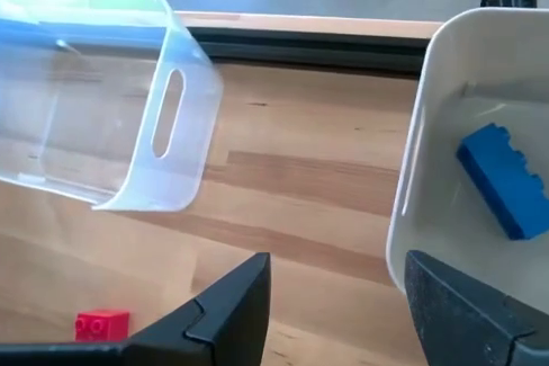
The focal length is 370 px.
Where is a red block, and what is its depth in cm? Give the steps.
Pixel: (101, 324)
Edge pixels: (75, 326), (128, 326)
Apparent size = 128 − 75 = 53 px
Physical size ≈ 3.9 cm
Depth = focal length × physical size / apparent size = 370 × 3.9 / 53 = 27.2 cm
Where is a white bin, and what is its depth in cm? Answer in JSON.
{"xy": [546, 72], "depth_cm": 19.7}
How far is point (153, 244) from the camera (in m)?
0.290
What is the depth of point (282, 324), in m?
0.254
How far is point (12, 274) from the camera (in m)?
0.325
